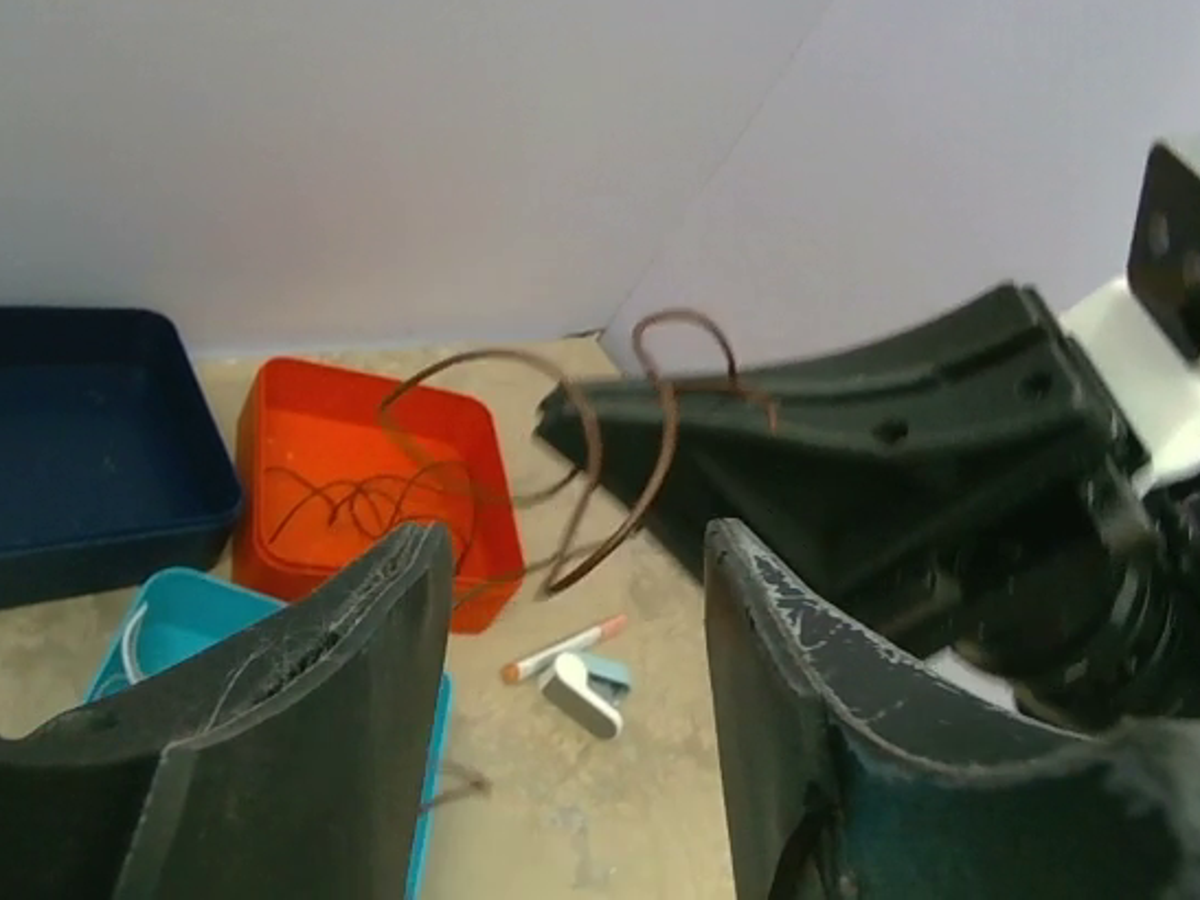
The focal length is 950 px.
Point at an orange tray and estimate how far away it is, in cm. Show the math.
Position in the image: (317, 448)
Edges: (243, 470), (514, 521)
Size in pixels = sqrt((514 - 243)**2 + (521 - 470)**2) = 276 px
Physical size ~ 19.6 cm
Distance from the camera = focal length * physical size / size in pixels = 950 * 19.6 / 276 = 67.5 cm
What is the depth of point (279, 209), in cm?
66.8
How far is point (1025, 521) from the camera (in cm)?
21.6
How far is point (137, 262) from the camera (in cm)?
63.2
